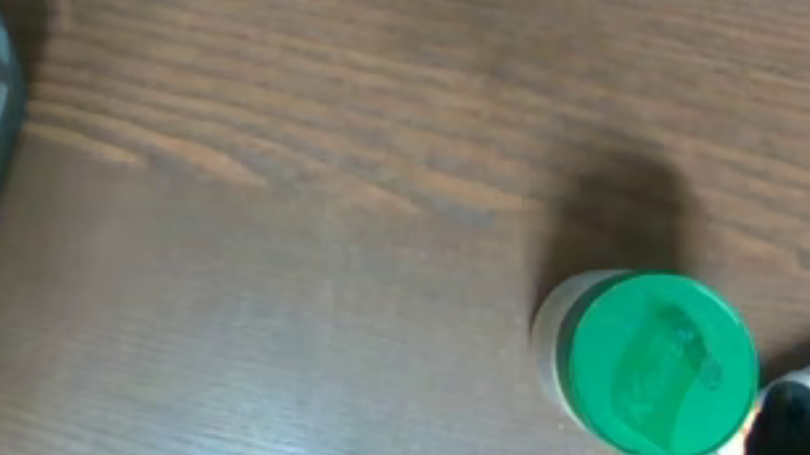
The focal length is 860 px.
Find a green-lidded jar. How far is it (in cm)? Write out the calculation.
Location: (639, 337)
Edge pixels: (600, 434), (691, 282)
Size in the image = √((691 − 600)² + (434 − 282)²) = 177 px
Real size ≈ 6.2 cm
Depth = focal length × real size ÷ size in the image = 860 × 6.2 ÷ 177 = 30.1 cm
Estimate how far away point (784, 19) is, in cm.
40.0
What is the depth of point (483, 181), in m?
0.397
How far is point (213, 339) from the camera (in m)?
0.394
